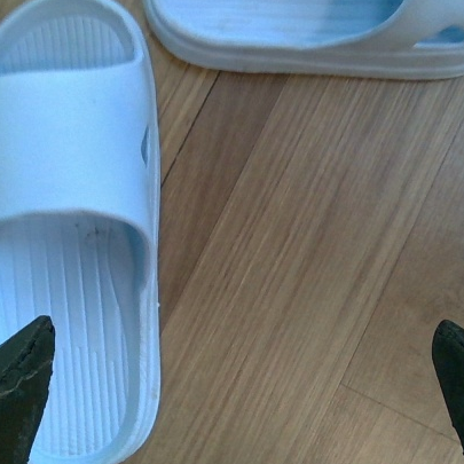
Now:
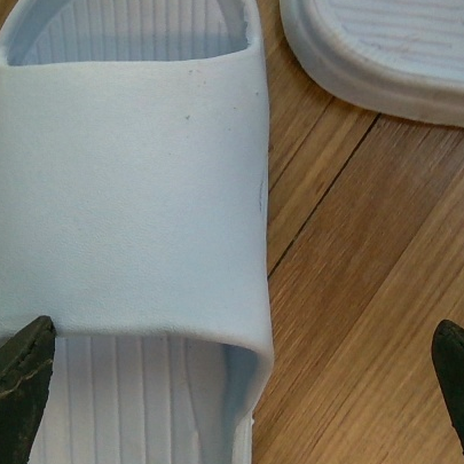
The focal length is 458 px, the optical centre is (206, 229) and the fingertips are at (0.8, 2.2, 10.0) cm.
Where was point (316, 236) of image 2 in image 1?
[190, 153]
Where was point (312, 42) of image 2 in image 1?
[165, 30]
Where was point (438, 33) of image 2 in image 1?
[241, 15]
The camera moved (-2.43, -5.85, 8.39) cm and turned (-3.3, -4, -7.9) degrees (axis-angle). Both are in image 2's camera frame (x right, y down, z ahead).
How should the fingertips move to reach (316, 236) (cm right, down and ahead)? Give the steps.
Match in image 1: (190, 153)
Lens distortion: small
Corrected for the turn = (190, 153) rotated by (3.3, 4, 7.9) degrees = (234, 126)
Parallax in y = 126 − 236 = -110 px
Pixels from centre = 126 − 229 = -103 px
Depth = (focal length × move down − pixels from centre × move ahead) / parallax = (458 × (-5.85) − (-103) × 8.39) / (-110) = (-2679.3 − (-864.17)) / (-110) = -1815.13 / (-110) = 16.5 cm
Right of the camera = (x − centre x) × depth / focal length = (316 − 206) × 16.5 / 458 = 4.0 cm
Down from the camera = (y − centre y) × depth / focal length = (236 − 229) × 16.5 / 458 = 0.3 cm
From the fingertips = (right, down, depth) − fingertips = (4.0, 0.3, 16.5) − (0.8, 2.2, 10.0) = (3.2, -1.9, 6.5) cm
If I closed now, would that point be between the fingertips? no
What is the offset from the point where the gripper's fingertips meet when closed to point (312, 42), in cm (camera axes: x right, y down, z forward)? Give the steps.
Match in image 1: (165, 30)
Lens distortion: small
Corrected for the turn = (165, 30) rotated by (3.3, 4, 7.9) degrees = (227, -3)
Parallax in x = 227 − 312 = -85 px
Pixels from centre = 227 − 206 = 21 px
Depth = (focal length × move right − pixels from centre × move ahead) / parallax = (458 × (-2.43) − 21 × 8.39) / (-85) = (-1112.94 − 176.19) / (-85) = -1289.13 / (-85) = 15.2 cm
Right of the camera = (x − centre x) × depth / focal length = (312 − 206) × 15.2 / 458 = 3.5 cm
Down from the camera = (y − centre y) × depth / focal length = (42 − 229) × 15.2 / 458 = -6.2 cm
From the fingertips = (right, down, depth) − fingertips = (3.5, -6.2, 15.2) − (0.8, 2.2, 10.0) = (2.7, -8.4, 5.2) cm
If I closed now, would that point be between the fingertips? no
